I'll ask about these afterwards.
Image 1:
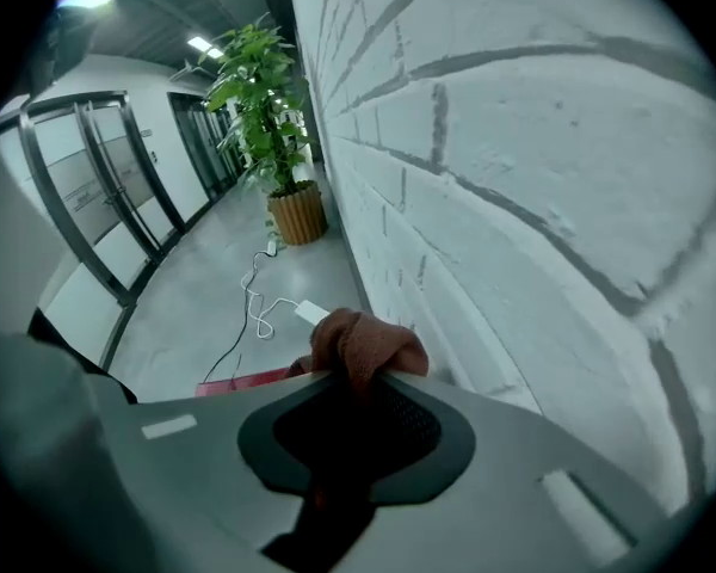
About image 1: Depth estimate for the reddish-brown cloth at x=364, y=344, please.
The depth is 99 mm.

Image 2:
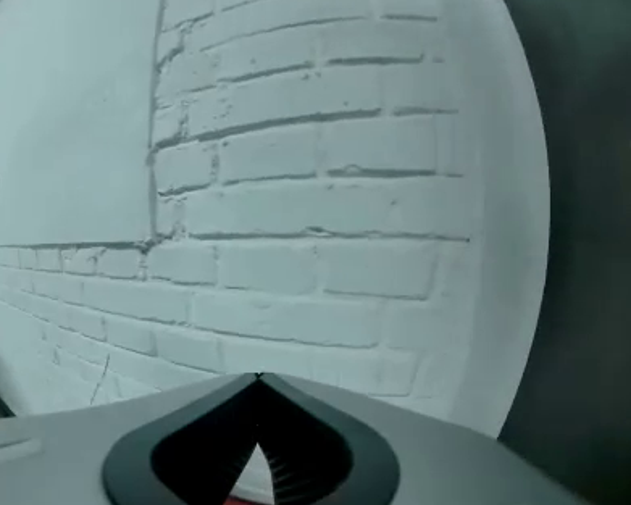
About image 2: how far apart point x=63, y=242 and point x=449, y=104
Looks like 600 mm.

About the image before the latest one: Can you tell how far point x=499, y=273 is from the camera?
I'd estimate 72 mm.

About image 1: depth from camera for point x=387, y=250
The depth is 273 mm.

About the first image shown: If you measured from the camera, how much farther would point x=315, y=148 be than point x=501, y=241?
Something like 2932 mm.

